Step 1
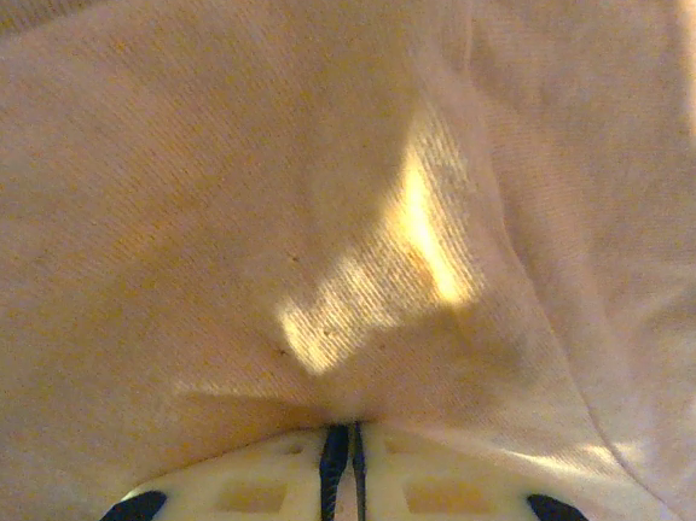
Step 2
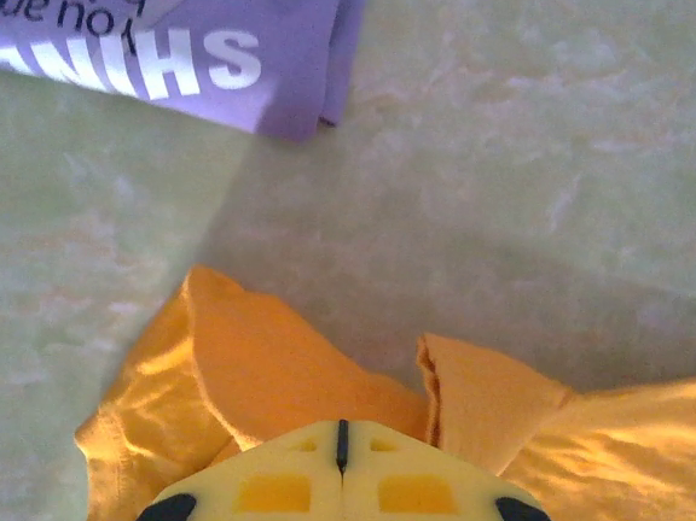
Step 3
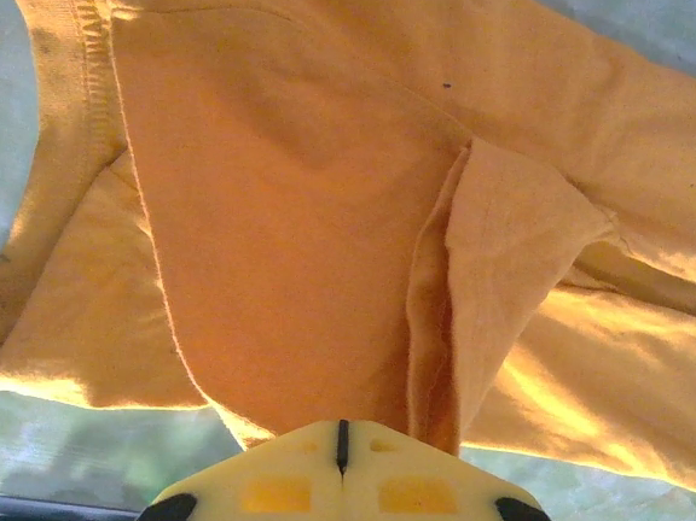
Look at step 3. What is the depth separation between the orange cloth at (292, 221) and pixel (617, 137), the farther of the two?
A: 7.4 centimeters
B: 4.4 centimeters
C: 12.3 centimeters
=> B
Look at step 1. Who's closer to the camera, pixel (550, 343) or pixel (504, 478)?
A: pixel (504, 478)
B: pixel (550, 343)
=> A
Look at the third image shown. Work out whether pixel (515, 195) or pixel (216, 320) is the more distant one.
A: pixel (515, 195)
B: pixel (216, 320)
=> A
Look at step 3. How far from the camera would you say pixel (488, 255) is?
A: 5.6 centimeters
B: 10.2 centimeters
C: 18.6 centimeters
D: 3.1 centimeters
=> C
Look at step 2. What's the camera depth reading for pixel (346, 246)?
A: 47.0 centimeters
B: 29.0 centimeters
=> B
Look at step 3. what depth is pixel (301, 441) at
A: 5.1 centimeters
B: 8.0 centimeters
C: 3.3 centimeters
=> B
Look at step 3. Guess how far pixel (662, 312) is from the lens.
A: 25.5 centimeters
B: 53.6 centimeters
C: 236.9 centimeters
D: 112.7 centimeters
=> A
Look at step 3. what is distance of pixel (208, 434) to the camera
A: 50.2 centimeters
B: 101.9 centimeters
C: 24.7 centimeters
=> C
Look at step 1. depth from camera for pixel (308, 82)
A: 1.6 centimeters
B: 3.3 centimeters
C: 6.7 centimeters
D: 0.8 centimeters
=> C
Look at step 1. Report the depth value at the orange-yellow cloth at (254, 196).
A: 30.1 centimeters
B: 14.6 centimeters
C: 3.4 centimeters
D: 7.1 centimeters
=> D
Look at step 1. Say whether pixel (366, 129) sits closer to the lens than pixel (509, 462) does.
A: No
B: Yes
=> B
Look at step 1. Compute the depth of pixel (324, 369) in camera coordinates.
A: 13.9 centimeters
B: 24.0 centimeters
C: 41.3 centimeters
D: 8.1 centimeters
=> D
